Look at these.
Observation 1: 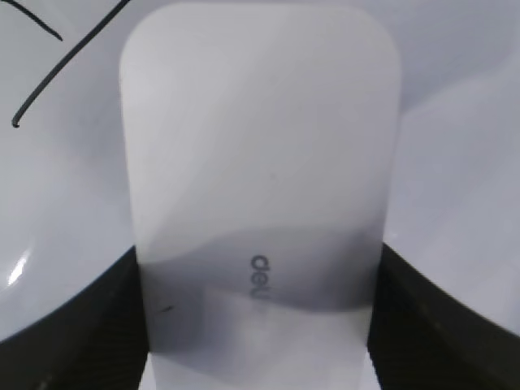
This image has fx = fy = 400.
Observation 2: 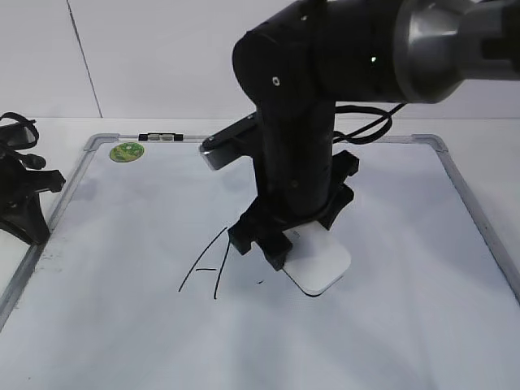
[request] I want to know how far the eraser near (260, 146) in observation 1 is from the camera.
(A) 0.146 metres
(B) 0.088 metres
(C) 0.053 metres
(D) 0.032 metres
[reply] B
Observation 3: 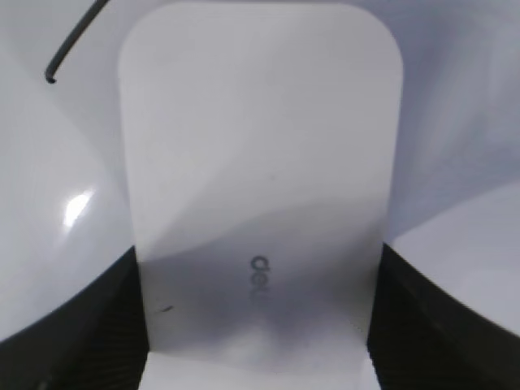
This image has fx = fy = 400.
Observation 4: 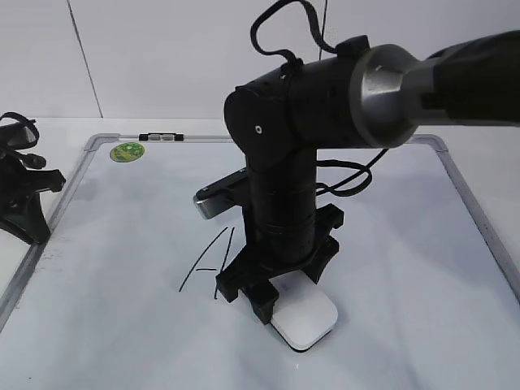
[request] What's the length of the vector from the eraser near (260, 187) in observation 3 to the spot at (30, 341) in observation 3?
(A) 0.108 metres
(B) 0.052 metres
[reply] B
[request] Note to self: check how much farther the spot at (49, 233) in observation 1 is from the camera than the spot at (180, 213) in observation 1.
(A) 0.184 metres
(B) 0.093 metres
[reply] B
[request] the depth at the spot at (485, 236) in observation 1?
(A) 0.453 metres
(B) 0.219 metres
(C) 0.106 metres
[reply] B
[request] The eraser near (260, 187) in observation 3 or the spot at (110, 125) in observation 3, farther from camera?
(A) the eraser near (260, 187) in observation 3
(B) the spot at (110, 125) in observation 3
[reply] B
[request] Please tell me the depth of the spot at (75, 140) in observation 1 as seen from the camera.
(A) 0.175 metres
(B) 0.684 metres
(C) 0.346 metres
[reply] A
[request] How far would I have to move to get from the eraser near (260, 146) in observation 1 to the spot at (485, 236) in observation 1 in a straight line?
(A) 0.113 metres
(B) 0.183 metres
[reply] B
